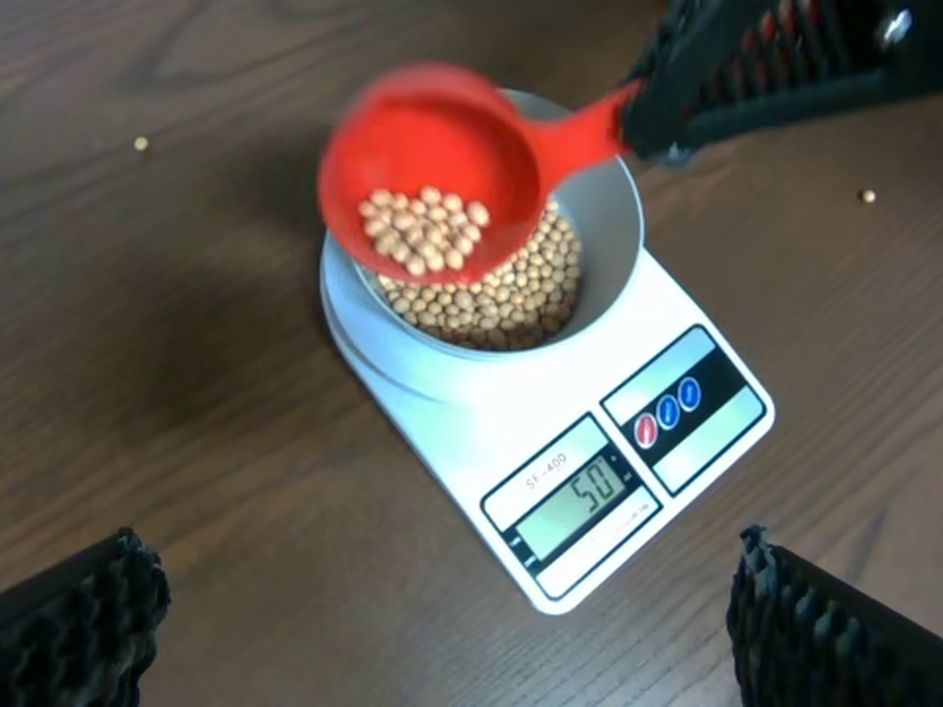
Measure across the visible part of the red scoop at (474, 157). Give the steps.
Actual size ≈ 5.8 cm
Opposite edges: (462, 282), (483, 78)
Size in pixels = √((483 − 462)² + (282 − 78)²) = 205 px
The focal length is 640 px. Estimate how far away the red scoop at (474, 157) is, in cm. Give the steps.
Distance from the camera = focal length × actual size ÷ size in pixels = 640 × 5.8 ÷ 205 = 18.1 cm
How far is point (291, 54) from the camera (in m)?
0.371
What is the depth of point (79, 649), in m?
0.081
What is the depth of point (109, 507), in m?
0.287
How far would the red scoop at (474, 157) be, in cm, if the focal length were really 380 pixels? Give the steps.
Distance from the camera = focal length × actual size ÷ size in pixels = 380 × 5.8 ÷ 205 = 10.8 cm
